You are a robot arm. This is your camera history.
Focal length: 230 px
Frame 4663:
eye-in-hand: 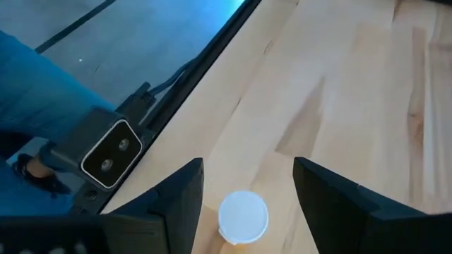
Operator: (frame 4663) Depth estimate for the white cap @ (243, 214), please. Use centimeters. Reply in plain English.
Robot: That's 11.8 centimetres.
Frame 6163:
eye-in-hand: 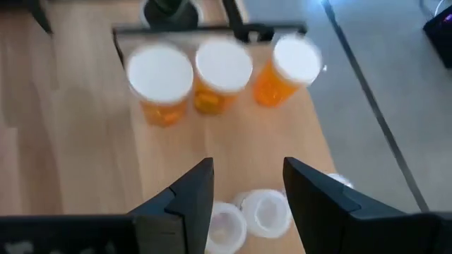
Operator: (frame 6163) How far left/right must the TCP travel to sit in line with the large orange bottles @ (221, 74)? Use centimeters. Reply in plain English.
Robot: Approximately 1.7 centimetres to the left.
